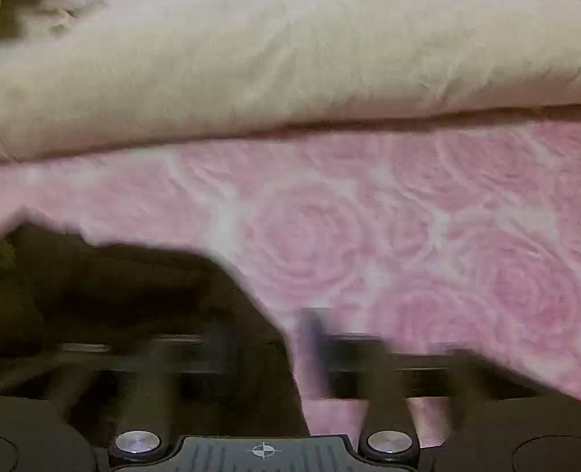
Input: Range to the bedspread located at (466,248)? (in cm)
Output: 33.6 centimetres
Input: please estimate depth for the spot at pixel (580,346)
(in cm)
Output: 27.5 centimetres
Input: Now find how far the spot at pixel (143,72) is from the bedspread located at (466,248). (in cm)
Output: 35.0 centimetres
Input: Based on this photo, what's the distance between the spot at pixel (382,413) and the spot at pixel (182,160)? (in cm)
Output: 37.2 centimetres
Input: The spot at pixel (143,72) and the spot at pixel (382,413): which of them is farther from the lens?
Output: The spot at pixel (143,72)
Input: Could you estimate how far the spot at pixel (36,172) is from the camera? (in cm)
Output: 40.0 centimetres
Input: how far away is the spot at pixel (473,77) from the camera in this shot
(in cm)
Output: 38.7 centimetres
